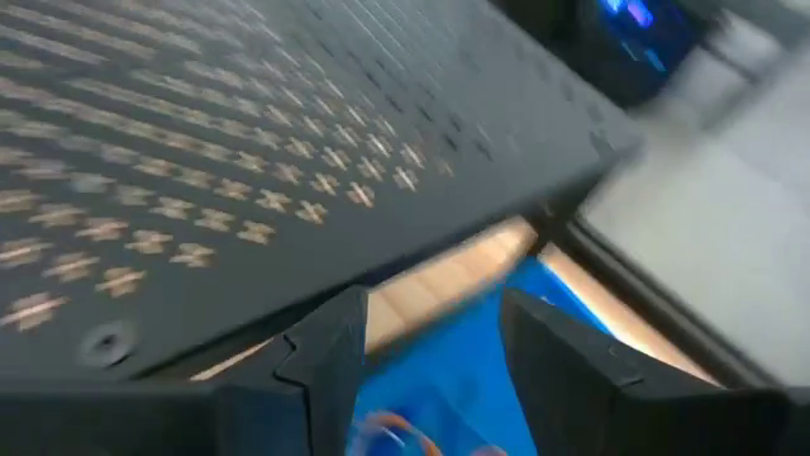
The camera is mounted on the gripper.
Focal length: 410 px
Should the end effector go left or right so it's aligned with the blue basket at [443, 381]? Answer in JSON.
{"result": "right"}

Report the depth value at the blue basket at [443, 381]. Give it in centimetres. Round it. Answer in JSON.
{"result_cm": 23}

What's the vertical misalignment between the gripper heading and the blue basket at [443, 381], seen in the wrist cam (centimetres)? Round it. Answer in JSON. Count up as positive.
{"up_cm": -10}

